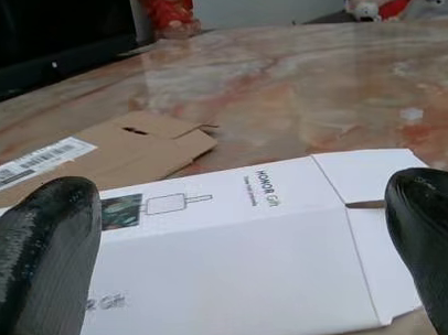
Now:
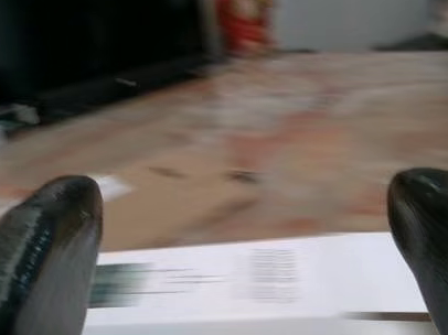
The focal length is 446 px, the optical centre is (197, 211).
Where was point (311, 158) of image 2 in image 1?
[263, 111]
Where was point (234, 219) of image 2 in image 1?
[205, 165]
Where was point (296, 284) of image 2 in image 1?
[285, 193]
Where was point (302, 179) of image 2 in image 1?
[259, 128]
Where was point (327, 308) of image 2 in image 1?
[316, 205]
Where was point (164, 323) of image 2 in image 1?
[178, 233]
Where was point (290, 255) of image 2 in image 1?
[274, 173]
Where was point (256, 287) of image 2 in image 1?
[251, 198]
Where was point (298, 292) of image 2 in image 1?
[289, 197]
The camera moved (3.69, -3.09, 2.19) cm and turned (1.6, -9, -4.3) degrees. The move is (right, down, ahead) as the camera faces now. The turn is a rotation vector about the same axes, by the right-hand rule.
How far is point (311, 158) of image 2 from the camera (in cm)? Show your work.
In image 1: (263, 111)
Lens distortion: small
Corrected for the turn = (263, 111) rotated by (-1.6, 9, 4.3) degrees = (343, 129)
Shift in x = 343 − 311 = 32 px
Pixels from centre = 343 − 197 = 146 px
Depth = (focal length × move right − pixels from centre × move ahead) / shift = (446 × 3.69 − 146 × 2.19) / 32 = (1645.74 − 319.74) / 32 = 1326 / 32 = 41.4 cm
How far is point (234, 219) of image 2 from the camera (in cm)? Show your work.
In image 1: (205, 165)
Lens distortion: small
Corrected for the turn = (205, 165) rotated by (-1.6, 9, 4.3) degrees = (279, 180)
Shift in x = 279 − 234 = 45 px
Pixels from centre = 279 − 197 = 82 px
Depth = (focal length × move right − pixels from centre × move ahead) / shift = (446 × 3.69 − 82 × 2.19) / 45 = (1645.74 − 179.58) / 45 = 1466.16 / 45 = 32.6 cm
